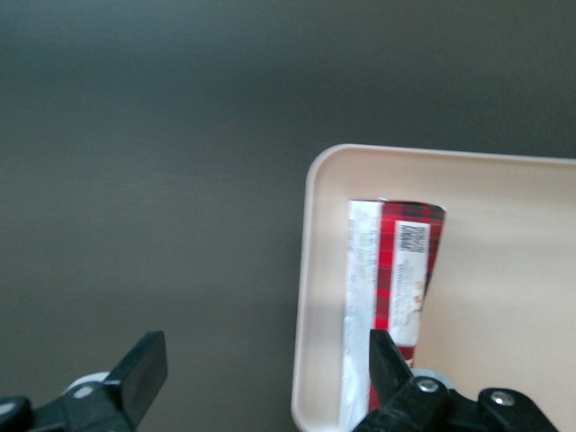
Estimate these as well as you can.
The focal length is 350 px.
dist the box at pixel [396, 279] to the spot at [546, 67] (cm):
24.0
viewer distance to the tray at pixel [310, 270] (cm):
31.0
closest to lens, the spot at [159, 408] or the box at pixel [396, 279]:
box at pixel [396, 279]
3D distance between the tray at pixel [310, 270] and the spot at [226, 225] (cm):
8.5
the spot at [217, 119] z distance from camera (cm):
30.5
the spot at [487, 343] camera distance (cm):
31.1
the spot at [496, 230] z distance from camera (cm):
30.6
